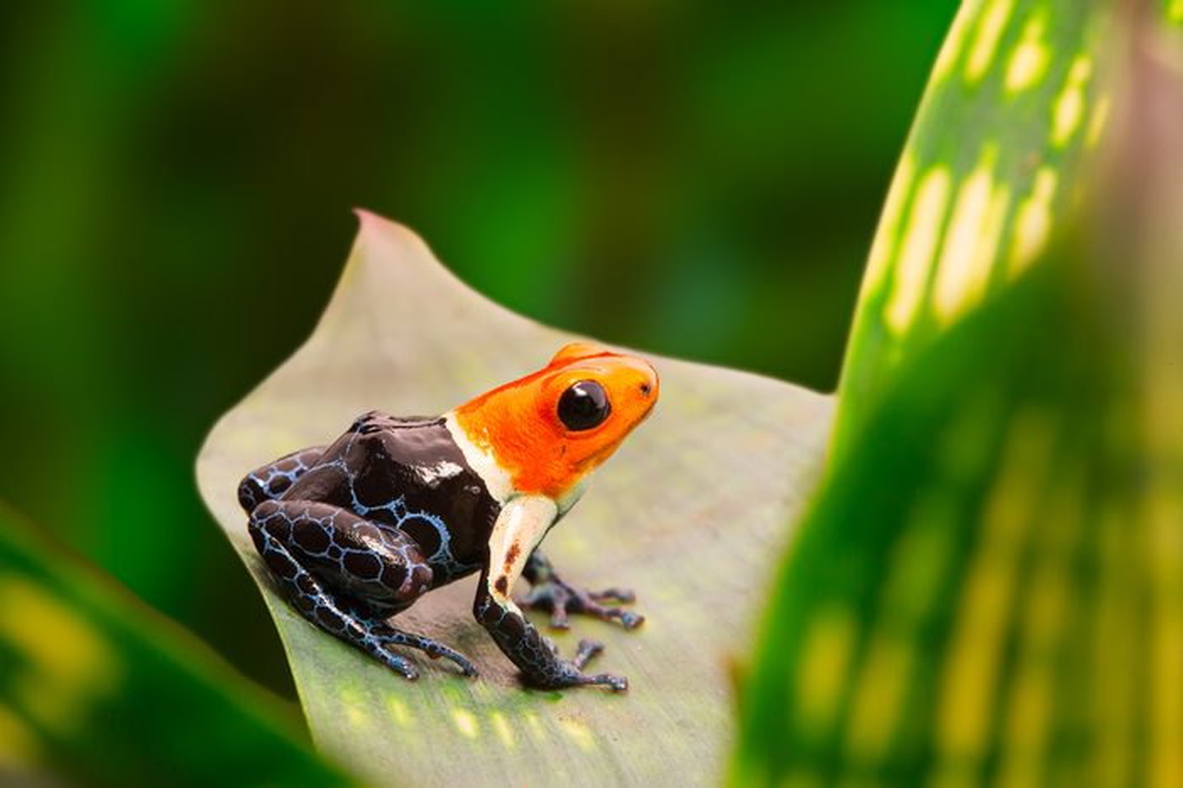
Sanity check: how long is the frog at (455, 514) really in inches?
0.7 inches
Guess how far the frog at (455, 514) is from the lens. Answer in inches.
3.2 inches
